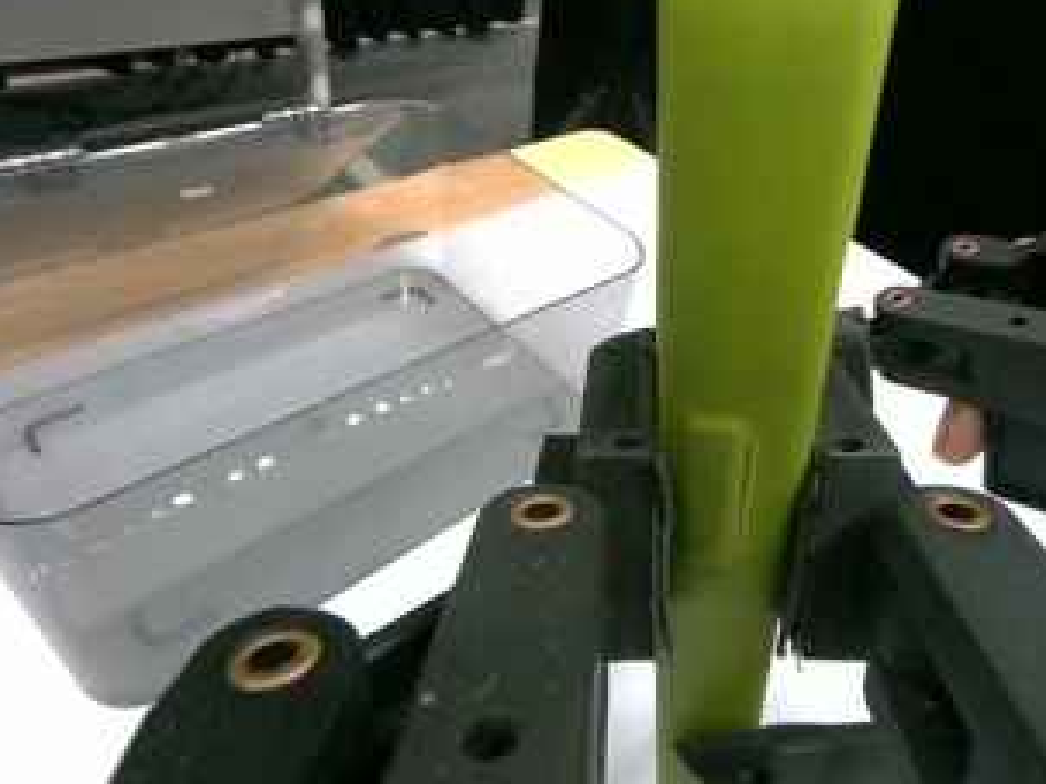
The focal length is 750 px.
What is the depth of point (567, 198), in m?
0.327
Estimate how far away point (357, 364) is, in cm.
36.4
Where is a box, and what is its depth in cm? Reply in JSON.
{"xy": [257, 322], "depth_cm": 37.3}
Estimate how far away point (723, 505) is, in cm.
7.9
